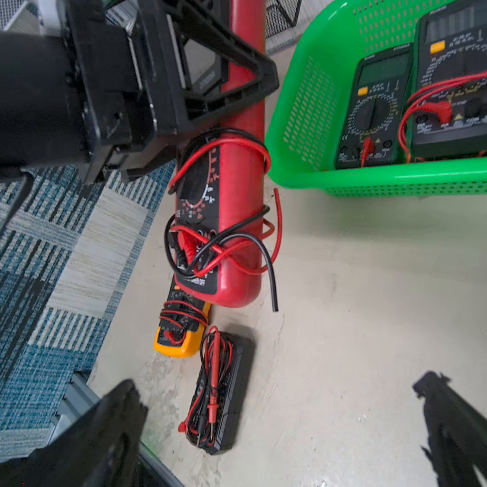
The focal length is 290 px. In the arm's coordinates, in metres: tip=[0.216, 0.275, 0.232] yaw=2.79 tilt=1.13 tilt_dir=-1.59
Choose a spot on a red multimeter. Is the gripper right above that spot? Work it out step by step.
Red multimeter: pixel (241, 178)
Going straight down, the gripper lands at: (428, 419)
Offset right in the picture ≈ -0.027 m
Offset up in the picture ≈ 0.101 m
Picture right, in the arm's axes = (cos(yaw), sin(yaw)) = (cos(2.79), sin(2.79)) = (-0.939, 0.344)
Picture up, in the arm's axes = (-sin(yaw), cos(yaw)) = (-0.344, -0.939)
Move = offset right × picture right + offset up × picture up = -0.027 × (-0.939, 0.344) + 0.101 × (-0.344, -0.939) = (-0.009, -0.104) m
Goal = tip + move = (0.216, 0.275) + (-0.009, -0.104) = (0.207, 0.171) m
Length of the move = √((-0.009)² + (-0.104)²) = 0.104 m
Lined up (within 0.02 m)? 0.104 ≥ 0.02, so no
